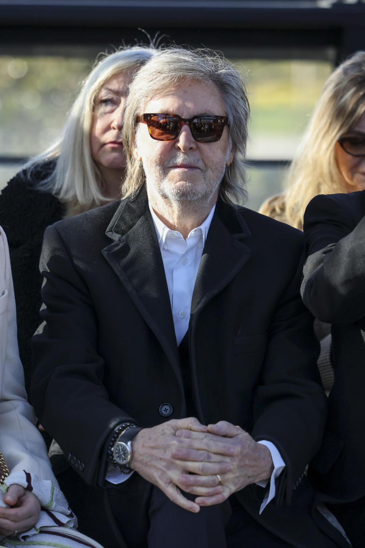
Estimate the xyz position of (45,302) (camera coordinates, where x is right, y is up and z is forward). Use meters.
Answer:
(-0.49, -0.10, 4.79)

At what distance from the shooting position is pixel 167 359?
15.3 feet

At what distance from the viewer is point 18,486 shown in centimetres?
407

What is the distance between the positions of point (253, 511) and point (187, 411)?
1.52ft

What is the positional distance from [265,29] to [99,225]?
3849 millimetres

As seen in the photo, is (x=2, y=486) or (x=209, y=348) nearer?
(x=2, y=486)

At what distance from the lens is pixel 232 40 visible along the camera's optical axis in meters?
8.59

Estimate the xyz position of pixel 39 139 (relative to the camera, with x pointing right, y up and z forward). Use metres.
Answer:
(-0.95, 0.89, 8.98)

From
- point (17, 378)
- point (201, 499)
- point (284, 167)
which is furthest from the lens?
point (284, 167)

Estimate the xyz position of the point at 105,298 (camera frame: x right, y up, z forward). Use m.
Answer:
(-0.27, -0.09, 4.78)

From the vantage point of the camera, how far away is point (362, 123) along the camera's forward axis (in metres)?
6.54

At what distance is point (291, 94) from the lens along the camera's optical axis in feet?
29.7

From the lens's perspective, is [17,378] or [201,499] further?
[17,378]

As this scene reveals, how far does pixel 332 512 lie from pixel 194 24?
4.40 meters

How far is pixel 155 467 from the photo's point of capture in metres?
4.08

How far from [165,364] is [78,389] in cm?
44

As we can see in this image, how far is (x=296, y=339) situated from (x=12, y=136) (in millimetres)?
4492

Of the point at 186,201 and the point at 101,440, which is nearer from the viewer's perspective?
the point at 101,440

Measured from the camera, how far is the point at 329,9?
8469 mm

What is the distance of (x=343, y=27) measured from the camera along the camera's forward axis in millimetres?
8523

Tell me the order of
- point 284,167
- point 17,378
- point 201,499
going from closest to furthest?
1. point 201,499
2. point 17,378
3. point 284,167

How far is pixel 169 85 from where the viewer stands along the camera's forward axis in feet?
16.7

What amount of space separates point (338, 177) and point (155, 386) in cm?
253
